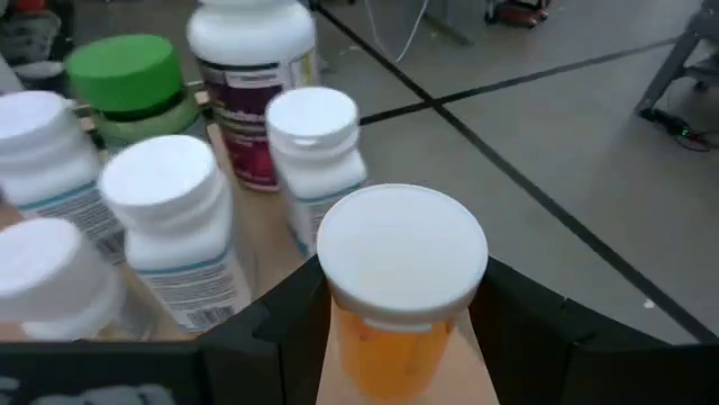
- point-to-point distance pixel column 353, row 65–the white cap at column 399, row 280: 2.47 meters.
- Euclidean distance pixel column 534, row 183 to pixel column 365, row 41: 1.68 meters.
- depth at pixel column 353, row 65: 2.38 meters.
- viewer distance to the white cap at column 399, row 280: 0.09 meters.
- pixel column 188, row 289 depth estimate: 0.14 meters.
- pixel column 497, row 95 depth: 2.10 meters.
